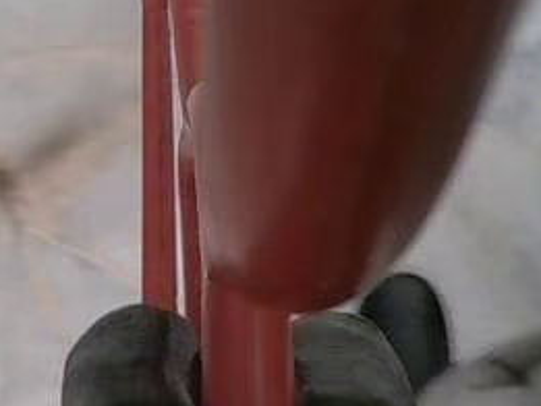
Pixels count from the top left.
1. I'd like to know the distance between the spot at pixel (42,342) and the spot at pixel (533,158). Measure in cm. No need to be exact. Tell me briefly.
About 39 centimetres.
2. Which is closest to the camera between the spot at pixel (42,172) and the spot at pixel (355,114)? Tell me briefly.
The spot at pixel (355,114) is in front.
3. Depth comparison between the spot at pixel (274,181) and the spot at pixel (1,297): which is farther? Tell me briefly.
The spot at pixel (1,297) is deeper.
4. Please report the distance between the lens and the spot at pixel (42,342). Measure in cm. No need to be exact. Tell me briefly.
The camera is 61 centimetres from the spot at pixel (42,342).
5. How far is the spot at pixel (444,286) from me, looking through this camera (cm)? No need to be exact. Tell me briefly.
Maybe 64 centimetres.
